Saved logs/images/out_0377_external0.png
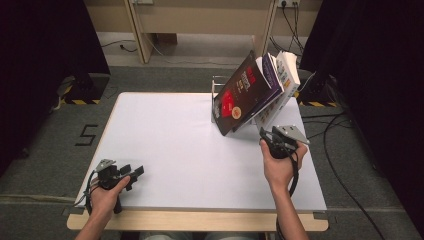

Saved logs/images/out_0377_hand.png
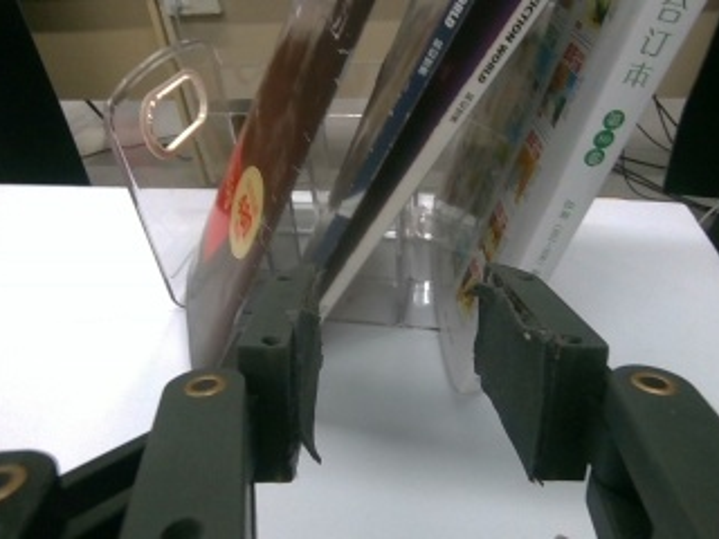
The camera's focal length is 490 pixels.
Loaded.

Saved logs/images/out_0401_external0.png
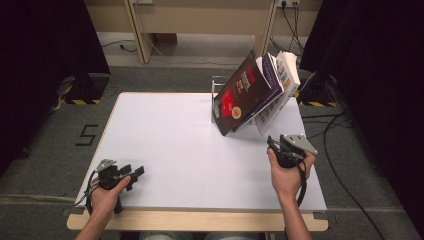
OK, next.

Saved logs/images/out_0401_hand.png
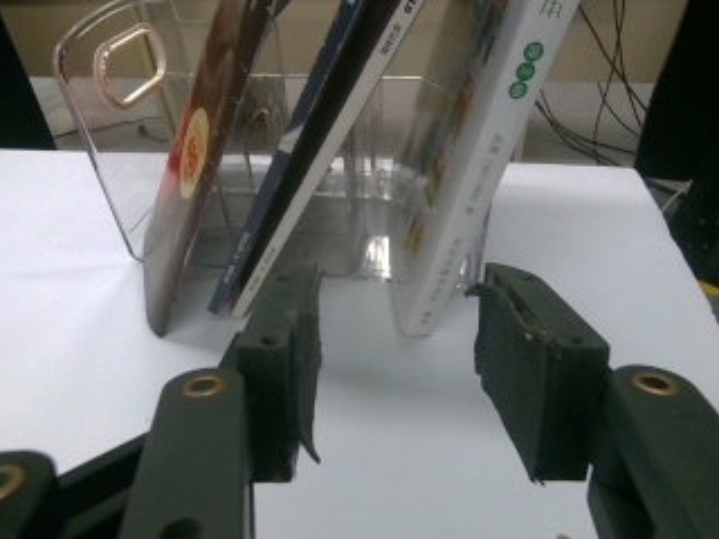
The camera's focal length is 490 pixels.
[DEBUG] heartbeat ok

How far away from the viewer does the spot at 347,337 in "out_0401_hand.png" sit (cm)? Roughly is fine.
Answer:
About 28 centimetres.
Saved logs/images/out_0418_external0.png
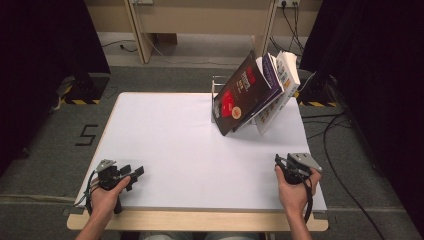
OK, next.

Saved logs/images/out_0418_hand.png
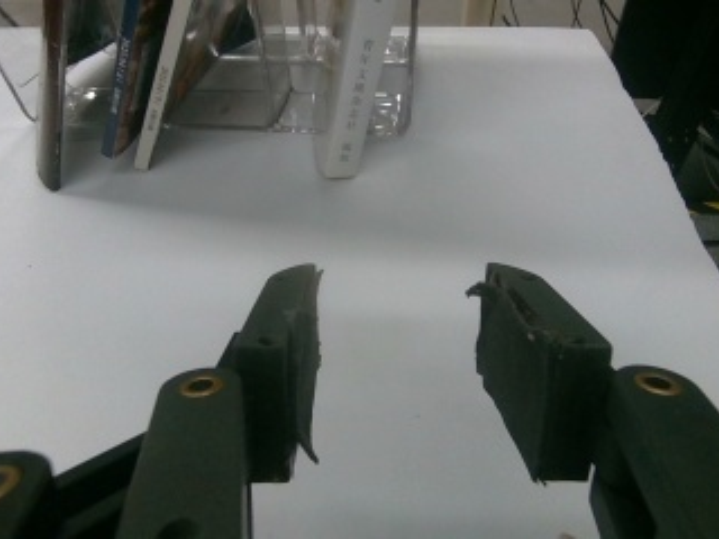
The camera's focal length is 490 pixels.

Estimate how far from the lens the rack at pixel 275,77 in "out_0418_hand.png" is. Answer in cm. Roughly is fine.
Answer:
About 30 centimetres.
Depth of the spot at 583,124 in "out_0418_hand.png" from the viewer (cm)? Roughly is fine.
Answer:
About 29 centimetres.
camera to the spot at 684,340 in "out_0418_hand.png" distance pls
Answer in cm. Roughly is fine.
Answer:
About 18 centimetres.
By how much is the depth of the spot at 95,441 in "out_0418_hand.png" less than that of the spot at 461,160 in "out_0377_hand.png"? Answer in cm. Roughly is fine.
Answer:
17 centimetres.
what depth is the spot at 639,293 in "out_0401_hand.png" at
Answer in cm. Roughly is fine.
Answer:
About 30 centimetres.
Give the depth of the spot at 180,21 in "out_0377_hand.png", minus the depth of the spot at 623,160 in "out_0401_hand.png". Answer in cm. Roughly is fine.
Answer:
-25 centimetres.
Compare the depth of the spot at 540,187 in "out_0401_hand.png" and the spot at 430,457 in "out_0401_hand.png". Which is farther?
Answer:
The spot at 540,187 in "out_0401_hand.png".
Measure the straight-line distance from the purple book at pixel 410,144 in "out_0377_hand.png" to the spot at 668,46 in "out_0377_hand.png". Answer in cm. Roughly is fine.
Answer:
About 9 centimetres.
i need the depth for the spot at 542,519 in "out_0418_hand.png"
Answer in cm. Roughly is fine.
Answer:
About 14 centimetres.
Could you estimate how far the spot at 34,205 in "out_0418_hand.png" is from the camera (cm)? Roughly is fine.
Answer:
About 25 centimetres.
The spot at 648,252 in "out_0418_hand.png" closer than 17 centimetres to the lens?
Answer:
Nope.
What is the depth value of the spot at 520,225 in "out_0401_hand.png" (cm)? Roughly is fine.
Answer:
About 36 centimetres.
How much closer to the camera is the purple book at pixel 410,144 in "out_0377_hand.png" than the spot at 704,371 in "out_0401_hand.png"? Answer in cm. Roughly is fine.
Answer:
7 centimetres.
